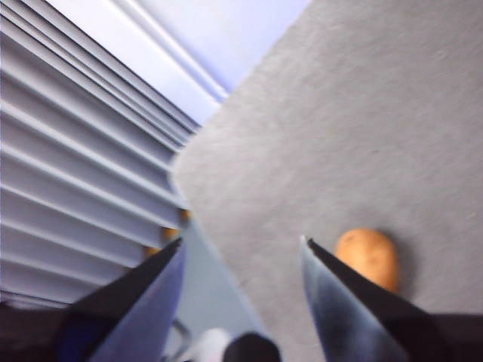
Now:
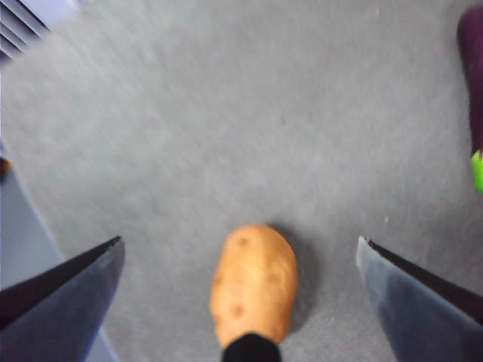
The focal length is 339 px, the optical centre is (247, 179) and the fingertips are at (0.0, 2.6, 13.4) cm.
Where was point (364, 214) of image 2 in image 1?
[452, 213]
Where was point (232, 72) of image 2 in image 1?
[332, 124]
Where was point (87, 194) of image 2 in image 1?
[239, 226]
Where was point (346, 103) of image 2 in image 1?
[426, 128]
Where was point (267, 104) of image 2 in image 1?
[361, 141]
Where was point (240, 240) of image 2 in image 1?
[346, 238]
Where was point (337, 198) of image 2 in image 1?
[427, 203]
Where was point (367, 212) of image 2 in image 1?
[455, 211]
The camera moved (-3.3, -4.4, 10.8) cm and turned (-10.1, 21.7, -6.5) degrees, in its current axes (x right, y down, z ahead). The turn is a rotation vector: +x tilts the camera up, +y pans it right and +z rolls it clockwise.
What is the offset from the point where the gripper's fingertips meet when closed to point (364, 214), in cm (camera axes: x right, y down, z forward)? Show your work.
Same point in image 1: (452, 213)
Lens distortion: small
With the camera's turn undone = (452, 213) rotated by (10.1, -21.7, 6.5) degrees = (302, 165)
Shift in x = 302 − 364 = -62 px
Pixels from centre = 302 − 247 = 55 px
Depth = (focal length × move right − pixels from centre × move ahead) ÷ shift = (339 × (-3.3) − 55 × 10.8) ÷ (-62) = (-1118.7 − 594) ÷ (-62) = -1712.7 ÷ (-62) = 27.6 cm
Right of the camera = (x − centre x) × depth ÷ focal length = (364 − 247) × 27.6 ÷ 339 = 9.5 cm
Down from the camera = (y − centre y) × depth ÷ focal length = (214 − 179) × 27.6 ÷ 339 = 2.8 cm
Offset = (right, down, depth) − fingertips = (9.5, 2.8, 27.6) − (0.0, 2.6, 13.4) = (9.5, 0.2, 14.2) cm
If I closed now, would that point be between the fingertips? no
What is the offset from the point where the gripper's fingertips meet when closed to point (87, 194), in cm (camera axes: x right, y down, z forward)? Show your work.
Same point in image 1: (239, 226)
Lens distortion: small
With the camera's turn undone = (239, 226) rotated by (10.1, -21.7, 6.5) degrees = (101, 158)
Shift in y = 158 − 194 = -36 px
Pixels from centre = 158 − 179 = -21 px
Depth = (focal length × move down − pixels from centre × move ahead) ÷ shift = (339 × (-4.4) − (-21) × 10.8) ÷ (-36) = (-1491.6 − (-226.8)) ÷ (-36) = -1264.8 ÷ (-36) = 35.1 cm
Right of the camera = (x − centre x) × depth ÷ focal length = (87 − 247) × 35.1 ÷ 339 = -16.6 cm
Down from the camera = (y − centre y) × depth ÷ focal length = (194 − 179) × 35.1 ÷ 339 = 1.6 cm
Offset = (right, down, depth) − fingertips = (-16.6, 1.6, 35.1) − (0.0, 2.6, 13.4) = (-16.6, -1.0, 21.7) cm
If I closed now, would that point be between the fingertips? no
